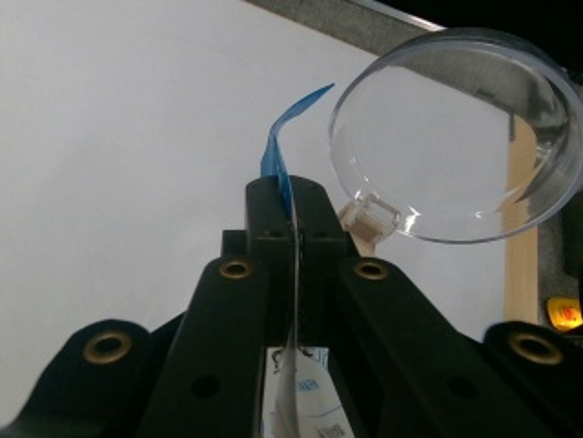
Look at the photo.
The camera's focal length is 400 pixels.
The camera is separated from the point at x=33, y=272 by 8.6 inches.
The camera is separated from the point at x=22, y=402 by 7.7 inches.
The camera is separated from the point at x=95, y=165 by 10.1 inches.
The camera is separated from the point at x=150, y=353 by 2.3 inches.
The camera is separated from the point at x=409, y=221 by 6.5 inches.
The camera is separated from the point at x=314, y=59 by 13.7 inches.
